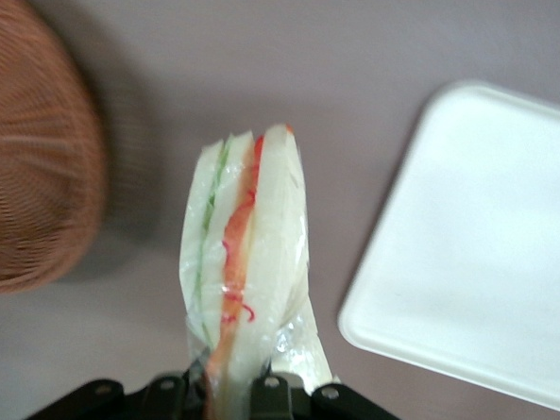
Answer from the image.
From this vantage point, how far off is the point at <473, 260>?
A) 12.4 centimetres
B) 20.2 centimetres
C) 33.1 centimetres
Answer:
C
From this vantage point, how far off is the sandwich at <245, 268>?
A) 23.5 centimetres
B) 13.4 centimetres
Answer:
B
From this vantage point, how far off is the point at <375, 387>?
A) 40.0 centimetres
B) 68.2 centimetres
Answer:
A
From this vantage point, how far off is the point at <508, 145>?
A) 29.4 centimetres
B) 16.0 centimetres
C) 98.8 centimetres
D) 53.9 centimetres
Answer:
A
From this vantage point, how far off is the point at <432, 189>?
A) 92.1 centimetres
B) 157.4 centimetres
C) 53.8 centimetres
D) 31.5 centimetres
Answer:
D
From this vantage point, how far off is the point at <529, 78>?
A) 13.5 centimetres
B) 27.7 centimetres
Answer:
B
